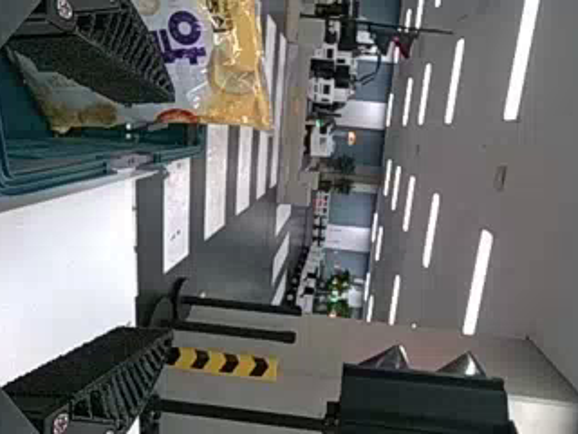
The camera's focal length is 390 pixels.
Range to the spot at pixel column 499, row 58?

4184 mm.

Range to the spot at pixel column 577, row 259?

2460 mm.

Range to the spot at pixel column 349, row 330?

3007 mm.

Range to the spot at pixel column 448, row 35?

6504 mm.

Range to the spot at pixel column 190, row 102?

397 mm.

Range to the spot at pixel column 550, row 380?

2415 mm.

